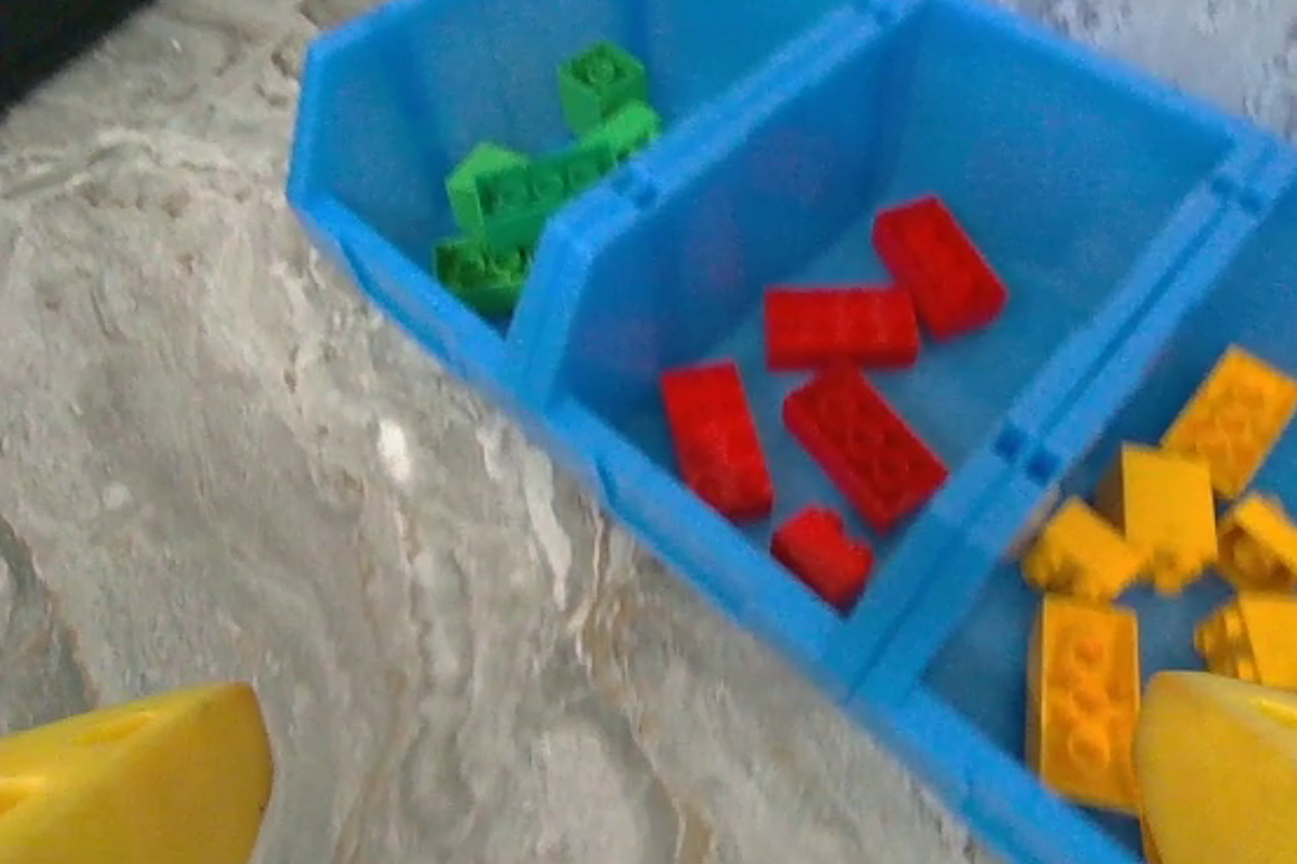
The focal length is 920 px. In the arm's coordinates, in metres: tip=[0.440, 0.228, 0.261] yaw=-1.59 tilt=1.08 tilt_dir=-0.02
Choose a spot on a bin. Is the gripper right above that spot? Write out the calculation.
Bin: at (715, 588)
Where the gripper would land: below the image
Gap right in the image ≈ 0.006 m
Gap up in the image ≈ 0.102 m
Image right, in the arm's axes = (cos(yaw), sin(yaw)) = (cos(-1.59), sin(-1.59)) = (-0.019, -1.000)
Image up, in the arm's axes = (-sin(yaw), cos(yaw)) = (1.000, -0.019)
Move = gap right · image right + gap up · image up = 0.006 · (-0.019, -1.000) + 0.102 · (1.000, -0.019) = (0.102, -0.008) m
Goal = tip + move = (0.440, 0.228) + (0.102, -0.008) = (0.542, 0.220) m
Length of the move = √(0.102² + (-0.008)²) = 0.102 m
Lined up (within 0.02 m)? 0.102 ≥ 0.02, so no
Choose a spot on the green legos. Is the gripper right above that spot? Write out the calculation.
Green legos: at (541, 169)
Where the gripper would land: below the image
Gap right in the image ≈ -0.069 m
Gap up in the image ≈ 0.303 m
Image right, in the arm's axes = (cos(yaw), sin(yaw)) = (cos(-1.59), sin(-1.59)) = (-0.019, -1.000)
Image up, in the arm's axes = (-sin(yaw), cos(yaw)) = (1.000, -0.019)
Move = gap right · image right + gap up · image up = -0.069 · (-0.019, -1.000) + 0.303 · (1.000, -0.019) = (0.304, 0.063) m
Goal = tip + move = (0.440, 0.228) + (0.304, 0.063) = (0.744, 0.291) m
Length of the move = √(0.304² + 0.063²) = 0.310 m
Lined up (within 0.02 m)? 0.310 ≥ 0.02, so no
